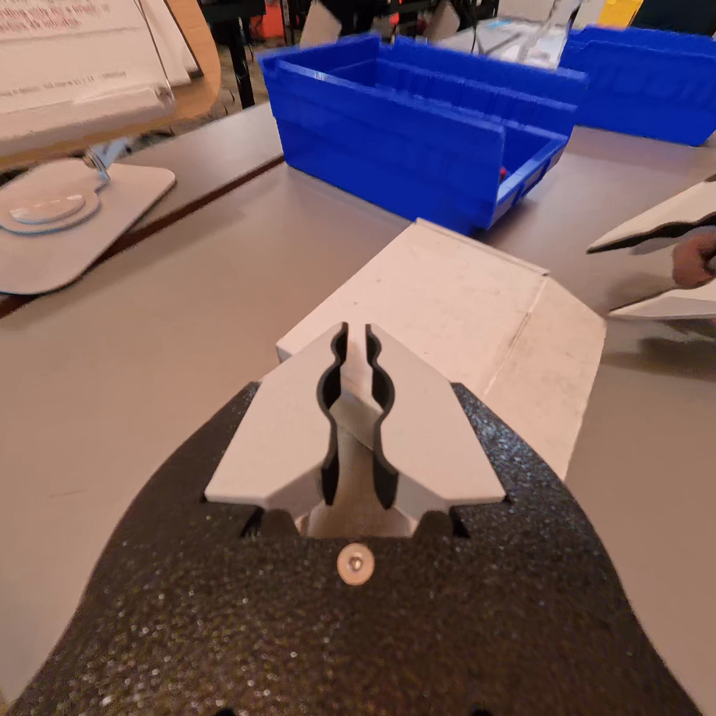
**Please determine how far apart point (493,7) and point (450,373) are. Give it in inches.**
I get 202.4 in.

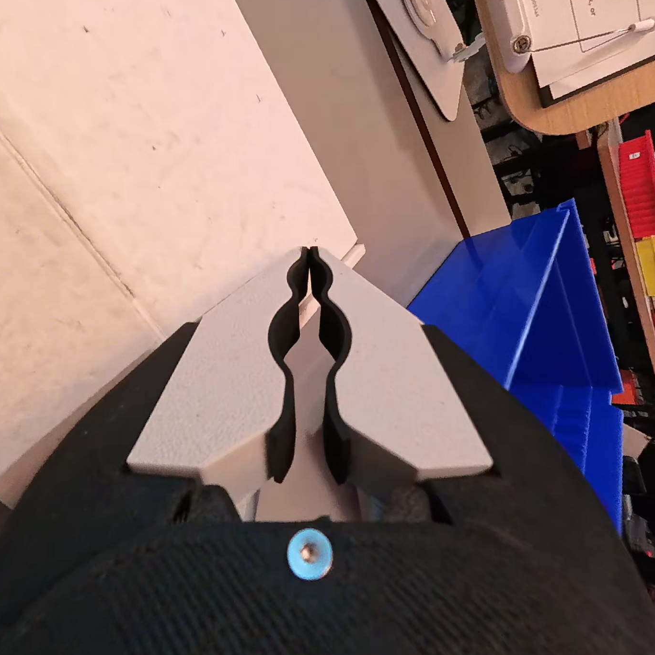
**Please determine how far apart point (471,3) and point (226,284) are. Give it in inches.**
I get 131.3 in.

